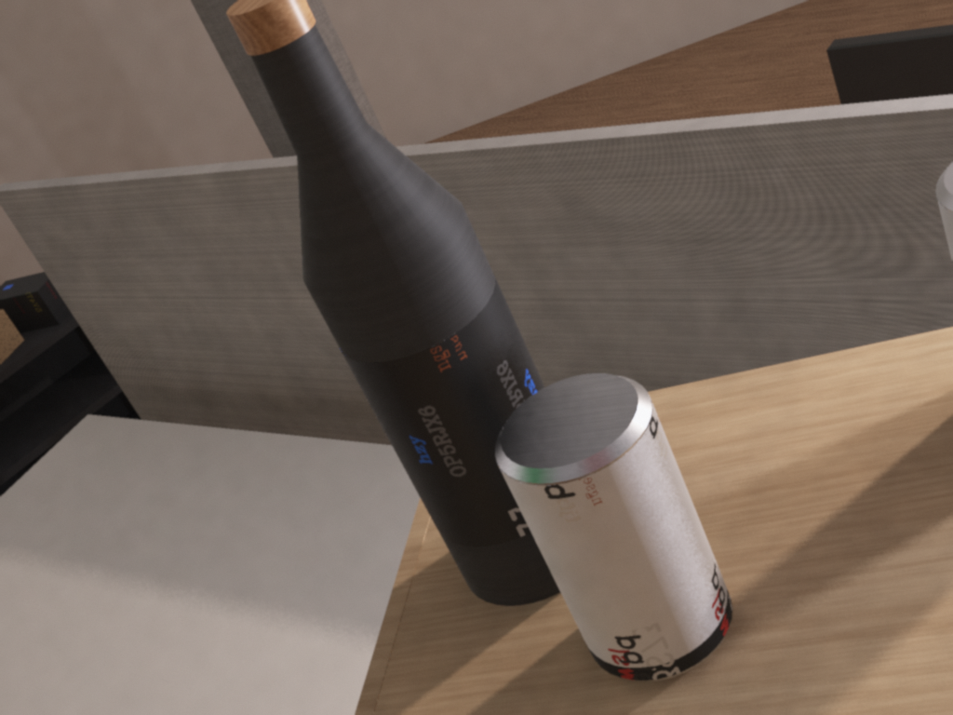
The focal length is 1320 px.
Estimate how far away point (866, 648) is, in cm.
53.2
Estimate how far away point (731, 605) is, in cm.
56.9
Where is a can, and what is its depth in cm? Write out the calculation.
Location: (616, 525)
Opposite edges: (551, 385), (689, 669)
Apparent size = sqrt((689 - 551)^2 + (669 - 385)^2) = 316 px
Physical size ≈ 13.2 cm
Distance = focal length * physical size / apparent size = 1320 * 13.2 / 316 = 55.1 cm
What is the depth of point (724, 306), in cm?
115.3
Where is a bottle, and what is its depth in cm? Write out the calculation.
Location: (405, 303)
Opposite edges: (329, 328), (485, 257)
Apparent size = sqrt((485 - 329)^2 + (328 - 257)^2) = 171 px
Physical size ≈ 7.3 cm
Distance = focal length * physical size / apparent size = 1320 * 7.3 / 171 = 56.4 cm
